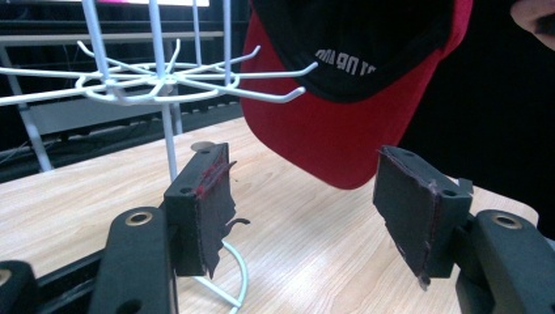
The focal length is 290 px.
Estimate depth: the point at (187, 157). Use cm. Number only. 52.3
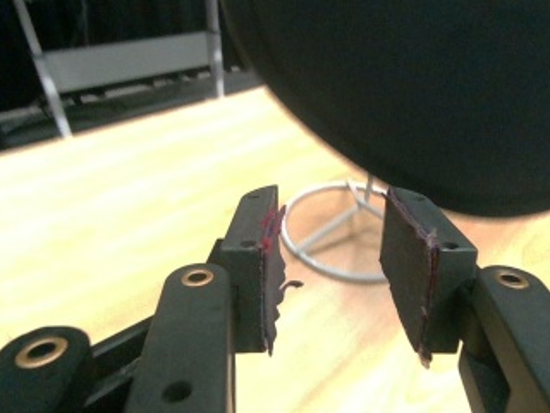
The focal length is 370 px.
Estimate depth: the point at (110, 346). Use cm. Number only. 6.5
